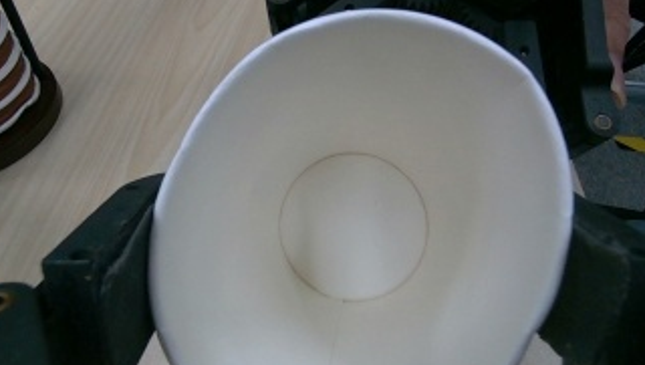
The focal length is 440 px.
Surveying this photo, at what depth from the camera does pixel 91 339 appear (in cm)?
6.3

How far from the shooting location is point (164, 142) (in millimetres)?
260

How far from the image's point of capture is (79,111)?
271 mm

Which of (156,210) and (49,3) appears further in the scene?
(49,3)

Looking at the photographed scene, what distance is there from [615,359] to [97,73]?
319 millimetres

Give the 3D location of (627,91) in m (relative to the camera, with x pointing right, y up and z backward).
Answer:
(0.904, 0.270, -1.322)

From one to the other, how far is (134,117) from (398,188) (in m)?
0.220

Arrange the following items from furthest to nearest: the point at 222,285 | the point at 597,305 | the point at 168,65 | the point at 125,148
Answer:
the point at 168,65 → the point at 125,148 → the point at 222,285 → the point at 597,305

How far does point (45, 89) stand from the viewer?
264 mm

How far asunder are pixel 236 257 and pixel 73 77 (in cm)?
26.5

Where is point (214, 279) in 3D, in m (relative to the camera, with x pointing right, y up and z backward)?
(-0.021, -0.019, -0.086)

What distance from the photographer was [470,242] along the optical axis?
90mm

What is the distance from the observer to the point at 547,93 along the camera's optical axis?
14.6cm

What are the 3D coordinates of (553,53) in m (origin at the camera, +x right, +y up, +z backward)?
(0.076, 0.043, -0.146)

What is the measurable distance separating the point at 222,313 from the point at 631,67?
5.065 ft

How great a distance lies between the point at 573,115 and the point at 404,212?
0.228 feet

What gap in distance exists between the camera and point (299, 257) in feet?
0.354

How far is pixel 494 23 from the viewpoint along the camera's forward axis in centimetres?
14.4

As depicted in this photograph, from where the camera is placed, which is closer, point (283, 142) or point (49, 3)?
point (283, 142)

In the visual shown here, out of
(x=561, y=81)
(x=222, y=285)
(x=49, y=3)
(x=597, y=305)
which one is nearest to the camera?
(x=597, y=305)

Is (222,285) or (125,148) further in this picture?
(125,148)

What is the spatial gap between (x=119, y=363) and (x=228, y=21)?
31.1 centimetres

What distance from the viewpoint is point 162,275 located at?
0.250ft
